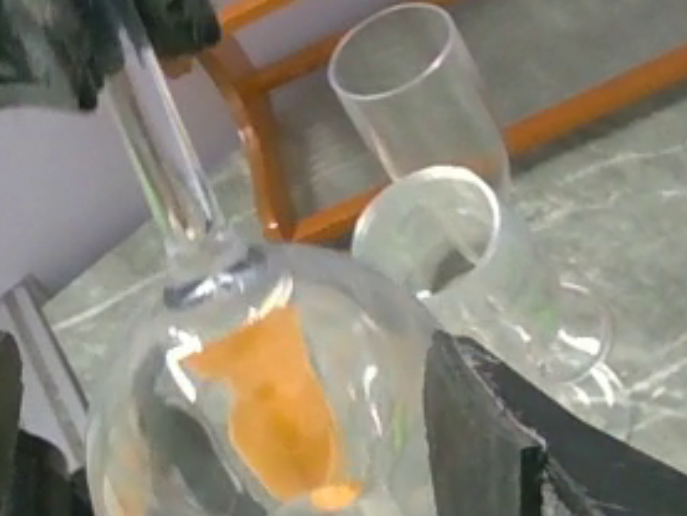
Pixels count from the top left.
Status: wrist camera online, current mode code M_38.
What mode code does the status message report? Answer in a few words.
Mode code M_38

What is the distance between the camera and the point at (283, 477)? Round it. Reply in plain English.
I'd say 16 centimeters.

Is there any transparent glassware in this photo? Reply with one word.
Yes

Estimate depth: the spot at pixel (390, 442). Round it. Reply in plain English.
16 centimeters.

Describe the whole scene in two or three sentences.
A large, rounded piece of clear glass with a stem fills the foreground, with an orange patch showing in it and dark gripper parts around the edges. Behind it, more clear glassware sits on a grey-green surface with pale veins. An orange-brown frame runs across the back, and part of a pale wall shows at the left.

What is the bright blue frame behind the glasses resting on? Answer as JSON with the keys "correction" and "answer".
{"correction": "The frame is orange-brown, not bright blue.", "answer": "a grey-green surface with pale veins"}

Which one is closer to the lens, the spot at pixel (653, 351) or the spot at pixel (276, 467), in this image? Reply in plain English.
The spot at pixel (276, 467) is nearer.

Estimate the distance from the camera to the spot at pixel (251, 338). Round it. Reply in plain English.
Looks like 16 centimeters.

